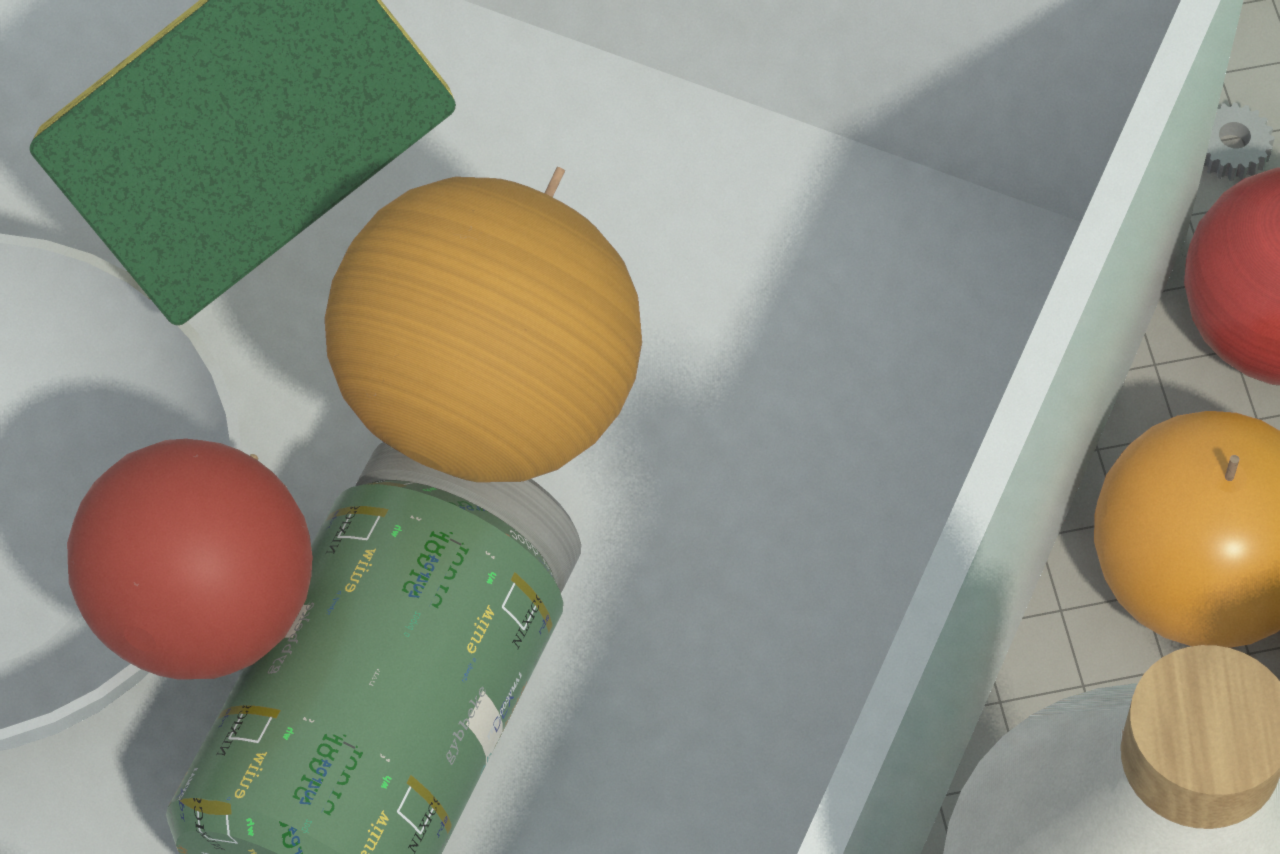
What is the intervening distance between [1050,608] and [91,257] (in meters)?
0.29

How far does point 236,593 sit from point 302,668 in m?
0.04

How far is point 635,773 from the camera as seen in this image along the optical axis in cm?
97.8

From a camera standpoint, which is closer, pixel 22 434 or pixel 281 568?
pixel 281 568

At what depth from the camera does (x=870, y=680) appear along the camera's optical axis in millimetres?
991

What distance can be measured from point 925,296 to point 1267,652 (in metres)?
0.15

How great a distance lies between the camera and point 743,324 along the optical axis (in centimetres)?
104.8

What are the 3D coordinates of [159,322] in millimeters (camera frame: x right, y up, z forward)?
(-135, 29, 993)

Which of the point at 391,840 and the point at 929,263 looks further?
the point at 929,263

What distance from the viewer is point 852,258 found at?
3.474ft

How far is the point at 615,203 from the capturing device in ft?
3.51

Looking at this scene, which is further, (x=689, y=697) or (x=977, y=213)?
(x=977, y=213)

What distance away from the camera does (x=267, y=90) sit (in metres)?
0.95

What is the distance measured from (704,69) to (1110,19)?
15.2cm

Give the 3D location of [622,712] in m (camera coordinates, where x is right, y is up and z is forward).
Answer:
(-0.005, -0.080, 0.987)

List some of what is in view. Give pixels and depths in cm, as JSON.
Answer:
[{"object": "sponge", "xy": [237, 136], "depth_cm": 95.5}]

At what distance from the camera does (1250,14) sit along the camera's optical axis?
1.10m

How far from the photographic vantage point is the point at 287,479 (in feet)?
3.36
